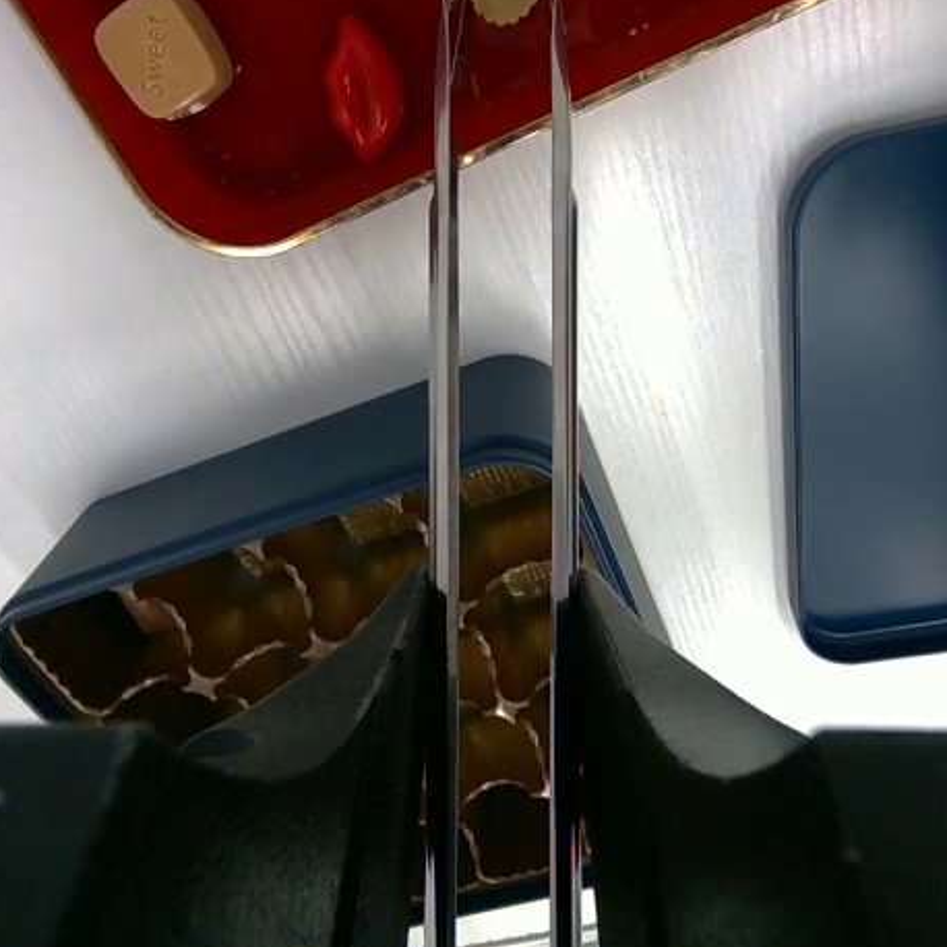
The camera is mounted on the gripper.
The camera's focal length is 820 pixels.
[request] If someone at the camera is told to take the leftmost of the two, which do they pick, the tan cube at column 158, row 42 or the red sweet?
a. the tan cube b. the red sweet
[reply] a
[request] Starting at the tan cube at column 158, row 42 in the picture, which direction, left or right, leads horizontally to the red sweet?
a. left b. right
[reply] b
